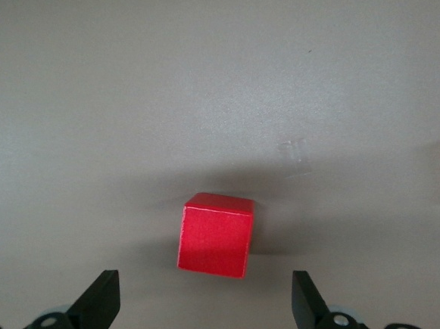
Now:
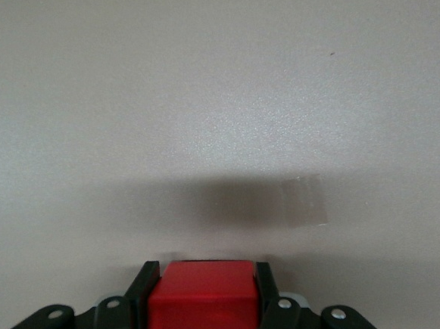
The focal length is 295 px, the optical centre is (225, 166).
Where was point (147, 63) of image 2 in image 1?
[176, 64]
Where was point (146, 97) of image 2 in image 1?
[177, 89]
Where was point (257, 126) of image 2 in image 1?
[258, 106]
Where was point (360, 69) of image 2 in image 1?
[330, 62]
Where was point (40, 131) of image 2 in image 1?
[99, 118]
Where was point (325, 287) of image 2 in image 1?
[311, 216]
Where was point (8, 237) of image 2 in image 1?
[82, 198]
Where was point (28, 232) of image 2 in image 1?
[96, 193]
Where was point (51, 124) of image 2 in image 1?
[107, 113]
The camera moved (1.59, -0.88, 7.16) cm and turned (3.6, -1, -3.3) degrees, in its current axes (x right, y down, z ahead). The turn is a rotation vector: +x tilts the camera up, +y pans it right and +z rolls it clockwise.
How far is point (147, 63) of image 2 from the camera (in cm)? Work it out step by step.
Match in image 1: (176, 64)
Lens distortion: small
With the camera's turn undone = (176, 64) rotated by (-3.6, 1, 3.3) degrees = (187, 82)
Disparity in x = 187 - 147 = 40 px
Pixels from centre = 187 - 225 = -38 px
Depth = (focal length × move right - pixels from centre × move ahead) / disparity = (295 × 1.59 - (-38) × 7.16) / 40 = (469.05 - (-272.08)) / 40 = 741.13 / 40 = 18.5 cm
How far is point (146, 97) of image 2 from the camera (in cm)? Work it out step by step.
Match in image 1: (177, 89)
Lens distortion: small
With the camera's turn undone = (177, 89) rotated by (-3.6, 1, 3.3) degrees = (187, 106)
Disparity in x = 187 - 146 = 41 px
Pixels from centre = 187 - 225 = -38 px
Depth = (focal length × move right - pixels from centre × move ahead) / disparity = (295 × 1.59 - (-38) × 7.16) / 41 = (469.05 - (-272.08)) / 41 = 741.13 / 41 = 18.1 cm
